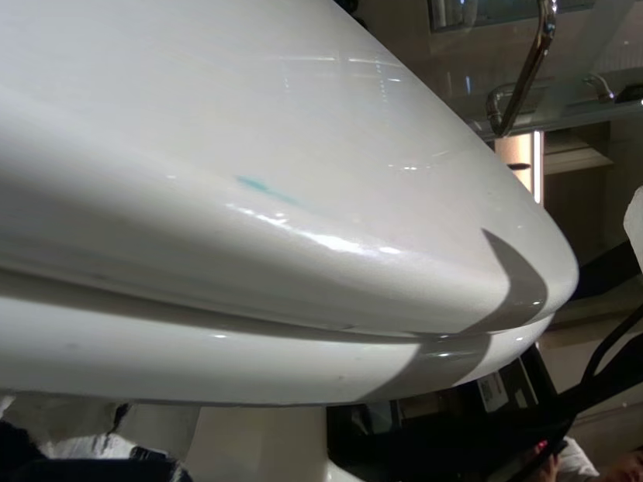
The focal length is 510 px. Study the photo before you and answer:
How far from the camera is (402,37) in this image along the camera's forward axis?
155.6 cm

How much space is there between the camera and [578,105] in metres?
0.97

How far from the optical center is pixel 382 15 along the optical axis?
1527 millimetres

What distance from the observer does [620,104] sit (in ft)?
3.13
